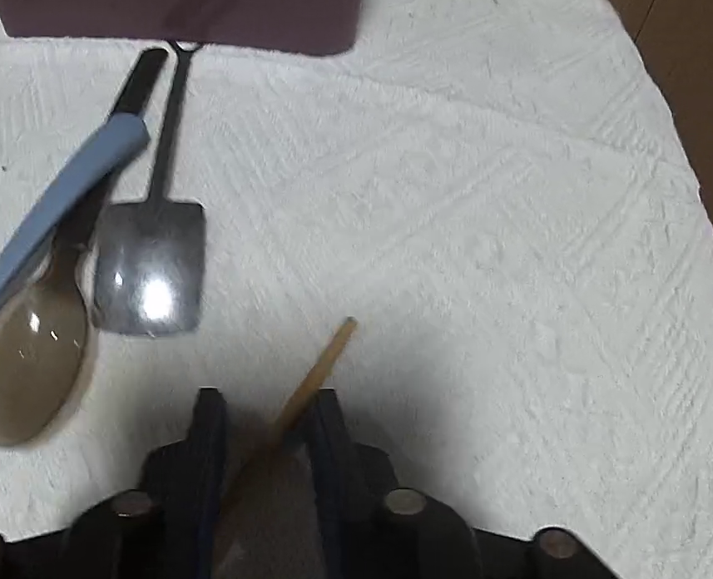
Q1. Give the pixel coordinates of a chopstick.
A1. 315,373

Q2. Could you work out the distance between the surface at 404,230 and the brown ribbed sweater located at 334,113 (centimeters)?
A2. I don't see the brown ribbed sweater anywhere in the frame.

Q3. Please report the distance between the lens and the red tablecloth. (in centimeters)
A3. I can't find the red tablecloth in this picture.

